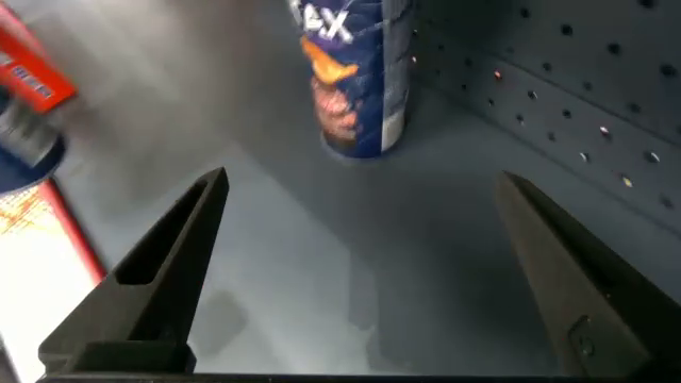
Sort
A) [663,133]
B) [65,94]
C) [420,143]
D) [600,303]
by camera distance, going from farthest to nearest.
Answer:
1. [65,94]
2. [420,143]
3. [663,133]
4. [600,303]

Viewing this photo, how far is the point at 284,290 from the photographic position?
9.99 inches

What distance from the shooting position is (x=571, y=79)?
0.734 ft

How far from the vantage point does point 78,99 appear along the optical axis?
1.264ft

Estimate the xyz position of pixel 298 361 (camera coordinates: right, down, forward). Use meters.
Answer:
(-0.026, 0.115, 0.231)

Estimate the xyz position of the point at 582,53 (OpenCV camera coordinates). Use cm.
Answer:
(14.8, -8.1, 20.8)

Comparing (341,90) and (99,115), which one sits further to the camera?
(99,115)

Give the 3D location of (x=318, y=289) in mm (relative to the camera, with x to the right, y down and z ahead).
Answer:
(-13, 73, 251)

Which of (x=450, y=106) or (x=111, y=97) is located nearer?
(x=450, y=106)

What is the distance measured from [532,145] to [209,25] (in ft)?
1.22

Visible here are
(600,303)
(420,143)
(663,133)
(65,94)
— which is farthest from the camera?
(65,94)

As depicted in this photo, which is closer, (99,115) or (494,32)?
(494,32)

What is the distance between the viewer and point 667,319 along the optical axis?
0.07 metres

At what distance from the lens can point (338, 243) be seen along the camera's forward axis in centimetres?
26.5

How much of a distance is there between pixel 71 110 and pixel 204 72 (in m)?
0.15

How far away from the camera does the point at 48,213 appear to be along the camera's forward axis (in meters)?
0.30

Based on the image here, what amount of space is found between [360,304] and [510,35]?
21.0 centimetres

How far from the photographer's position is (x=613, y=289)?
0.07m

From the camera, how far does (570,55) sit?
0.703 feet

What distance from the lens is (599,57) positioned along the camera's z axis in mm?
203

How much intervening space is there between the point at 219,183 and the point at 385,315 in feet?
0.55

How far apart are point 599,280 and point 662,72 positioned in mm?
178

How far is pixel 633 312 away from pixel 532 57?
0.700ft
